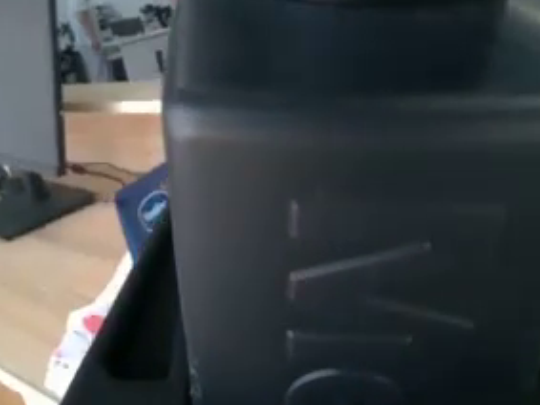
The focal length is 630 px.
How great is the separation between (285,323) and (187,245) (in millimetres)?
13

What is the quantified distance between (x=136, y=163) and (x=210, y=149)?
46.26 inches

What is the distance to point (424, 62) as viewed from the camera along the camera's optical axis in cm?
5.2

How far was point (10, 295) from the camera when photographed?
0.81 m

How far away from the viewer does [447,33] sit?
55 millimetres

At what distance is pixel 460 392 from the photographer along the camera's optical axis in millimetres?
66

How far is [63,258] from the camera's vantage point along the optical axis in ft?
2.90

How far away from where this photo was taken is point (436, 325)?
2.37 inches

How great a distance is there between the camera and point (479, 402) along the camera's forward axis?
2.62 inches

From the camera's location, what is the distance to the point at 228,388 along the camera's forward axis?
66 mm

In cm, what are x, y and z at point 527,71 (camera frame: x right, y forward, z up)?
(2.1, 5.1, 1.1)

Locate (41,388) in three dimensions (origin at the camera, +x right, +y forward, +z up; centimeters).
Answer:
(-21.7, 59.0, -17.7)

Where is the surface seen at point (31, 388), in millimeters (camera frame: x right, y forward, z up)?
(-228, 594, -179)

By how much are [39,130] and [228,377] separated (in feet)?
3.12

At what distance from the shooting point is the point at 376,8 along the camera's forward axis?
0.06 m

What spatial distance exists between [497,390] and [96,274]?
30.88 inches

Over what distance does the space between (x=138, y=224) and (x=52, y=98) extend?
47.9 centimetres
